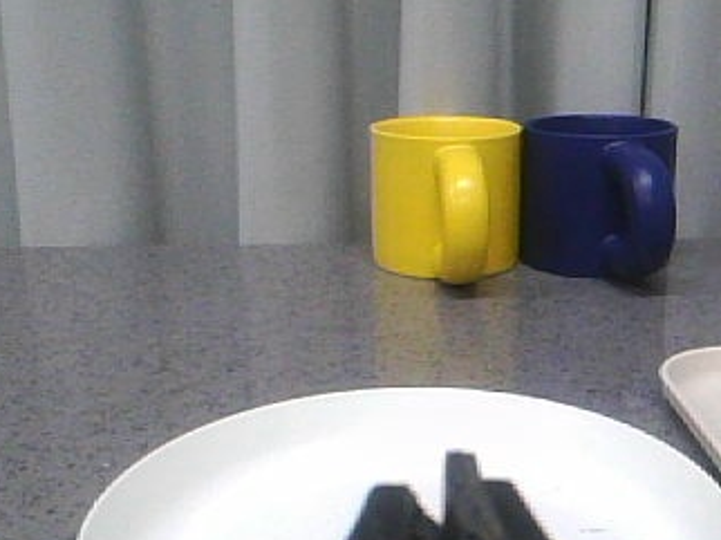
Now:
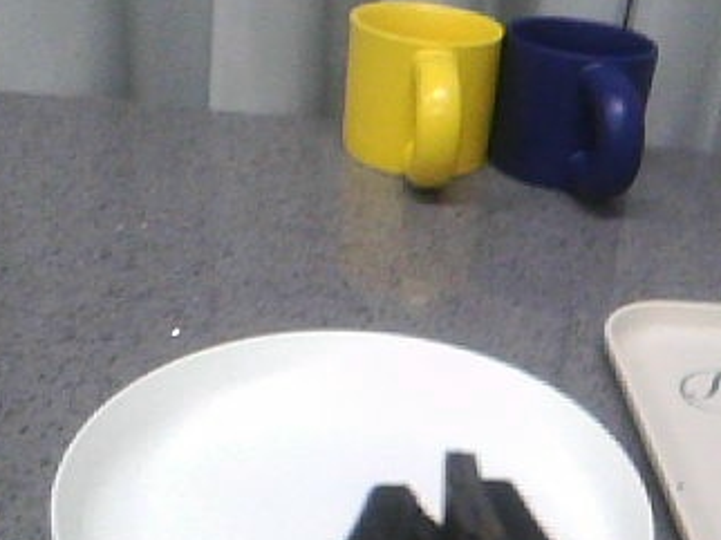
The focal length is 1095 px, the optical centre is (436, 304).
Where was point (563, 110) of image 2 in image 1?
[589, 194]
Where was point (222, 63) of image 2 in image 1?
[248, 199]
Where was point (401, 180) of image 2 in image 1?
[434, 282]
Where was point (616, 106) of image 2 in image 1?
[644, 178]
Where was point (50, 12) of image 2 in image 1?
[78, 167]
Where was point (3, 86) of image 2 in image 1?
[36, 244]
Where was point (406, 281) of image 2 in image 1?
[446, 360]
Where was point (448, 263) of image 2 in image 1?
[489, 342]
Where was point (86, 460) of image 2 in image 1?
[112, 518]
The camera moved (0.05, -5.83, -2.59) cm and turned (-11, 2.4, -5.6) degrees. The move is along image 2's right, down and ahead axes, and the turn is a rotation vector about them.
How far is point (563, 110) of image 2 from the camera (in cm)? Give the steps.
Same point in image 1: (589, 194)
Lens distortion: small
With the camera's turn undone = (589, 194) rotated by (11, -2.4, 5.6) degrees = (568, -10)
Parallax in y = -10 - 110 = -120 px
Pixels from centre = -10 - 304 = -314 px
Depth = (focal length × move down - pixels from centre × move ahead) / parallax = (1095 × (-5.83) - (-314) × (-2.59)) / (-120) = (-6383.85 - 813.26) / (-120) = -7197.11 / (-120) = 60.0 cm
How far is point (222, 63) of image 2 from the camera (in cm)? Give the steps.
Same point in image 1: (248, 199)
Lens distortion: small
With the camera's turn undone = (248, 199) rotated by (11, -2.4, 5.6) degrees = (214, -43)
Parallax in y = -43 - 63 = -106 px
Pixels from centre = -43 - 304 = -347 px
Depth = (focal length × move down - pixels from centre × move ahead) / parallax = (1095 × (-5.83) - (-347) × (-2.59)) / (-106) = (-6383.85 - 898.73) / (-106) = -7282.58 / (-106) = 68.7 cm
